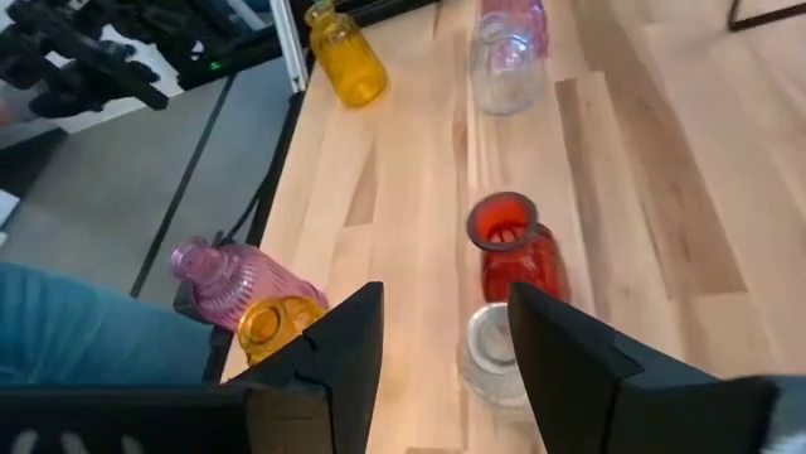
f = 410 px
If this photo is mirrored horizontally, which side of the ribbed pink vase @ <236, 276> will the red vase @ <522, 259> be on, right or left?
left

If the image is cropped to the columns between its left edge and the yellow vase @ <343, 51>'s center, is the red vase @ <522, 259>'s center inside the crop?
no

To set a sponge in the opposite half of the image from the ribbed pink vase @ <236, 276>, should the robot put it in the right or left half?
right

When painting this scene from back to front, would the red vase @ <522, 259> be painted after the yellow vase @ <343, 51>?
yes

